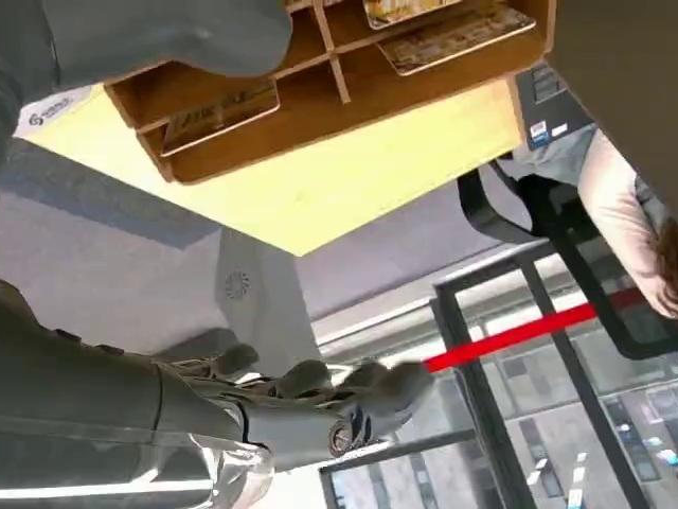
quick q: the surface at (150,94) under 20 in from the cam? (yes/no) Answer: yes
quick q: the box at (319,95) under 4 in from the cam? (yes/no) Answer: no
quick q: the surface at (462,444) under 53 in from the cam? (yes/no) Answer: no
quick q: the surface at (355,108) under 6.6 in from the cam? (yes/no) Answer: no
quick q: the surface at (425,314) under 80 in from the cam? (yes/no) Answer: no
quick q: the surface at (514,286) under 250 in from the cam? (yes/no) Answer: yes
